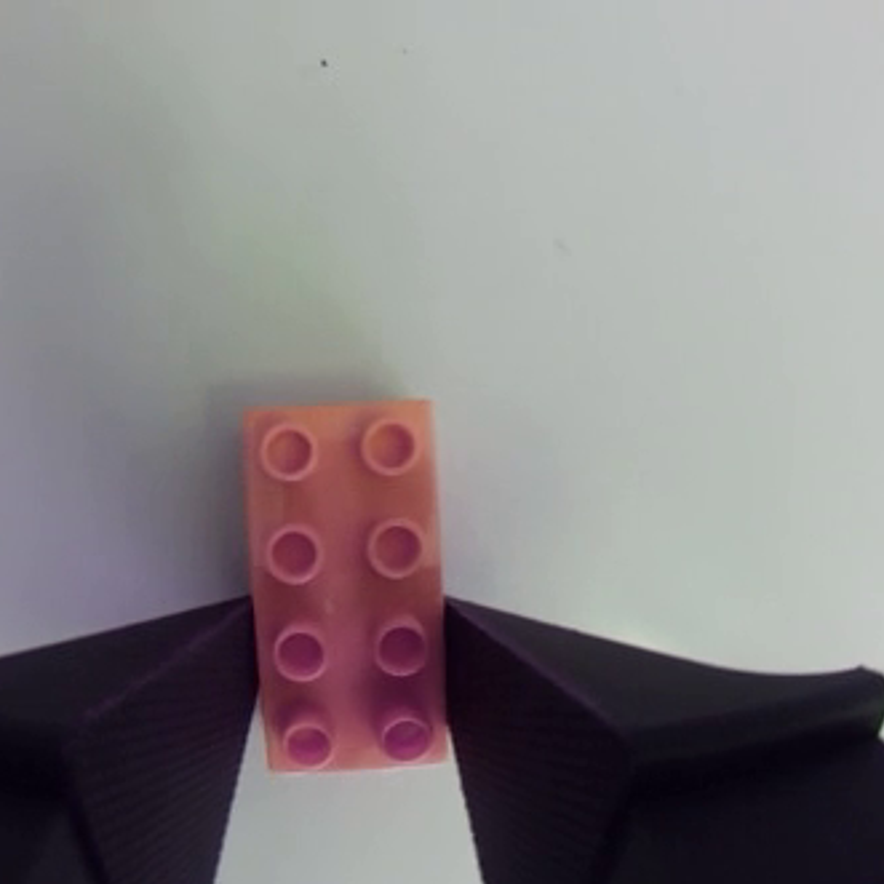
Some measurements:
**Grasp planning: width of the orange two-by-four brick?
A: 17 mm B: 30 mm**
B

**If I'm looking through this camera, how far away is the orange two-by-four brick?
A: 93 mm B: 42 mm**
A

